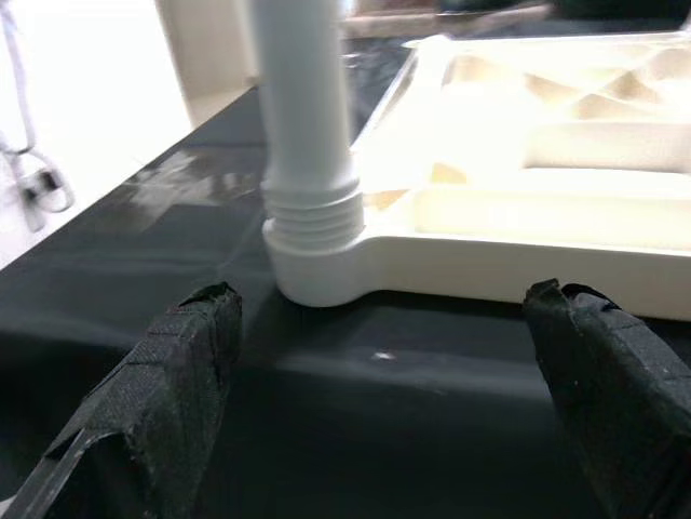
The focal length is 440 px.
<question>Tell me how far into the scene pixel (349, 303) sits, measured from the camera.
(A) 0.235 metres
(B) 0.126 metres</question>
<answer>A</answer>
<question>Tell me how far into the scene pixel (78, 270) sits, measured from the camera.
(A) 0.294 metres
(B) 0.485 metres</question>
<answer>A</answer>
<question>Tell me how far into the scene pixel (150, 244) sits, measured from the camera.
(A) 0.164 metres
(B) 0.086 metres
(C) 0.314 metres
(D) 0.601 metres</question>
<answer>C</answer>
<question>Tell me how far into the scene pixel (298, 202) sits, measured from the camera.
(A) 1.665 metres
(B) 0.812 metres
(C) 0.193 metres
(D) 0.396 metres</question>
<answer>C</answer>
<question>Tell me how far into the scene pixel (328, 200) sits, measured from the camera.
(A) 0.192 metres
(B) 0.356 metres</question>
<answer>A</answer>
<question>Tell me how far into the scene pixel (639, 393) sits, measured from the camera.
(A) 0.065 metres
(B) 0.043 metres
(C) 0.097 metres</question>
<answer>A</answer>
